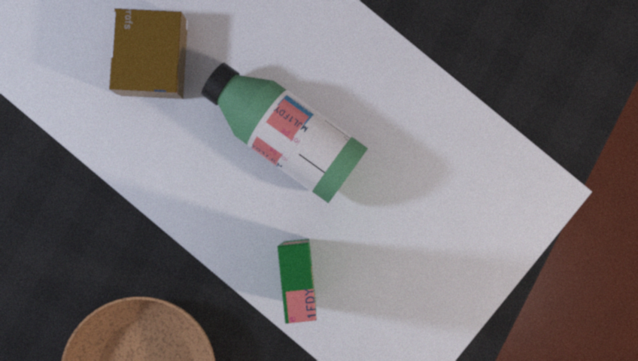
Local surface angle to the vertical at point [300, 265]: 90°
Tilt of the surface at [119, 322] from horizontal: 31°
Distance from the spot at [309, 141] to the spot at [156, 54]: 0.134 metres
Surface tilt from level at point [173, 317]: 38°
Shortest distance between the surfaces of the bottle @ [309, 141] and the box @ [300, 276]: 0.030 metres
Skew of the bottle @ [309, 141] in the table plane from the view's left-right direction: 36°
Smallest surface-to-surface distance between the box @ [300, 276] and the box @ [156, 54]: 0.136 metres
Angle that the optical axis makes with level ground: 87°
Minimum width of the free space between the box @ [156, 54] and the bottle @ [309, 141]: 0.018 metres
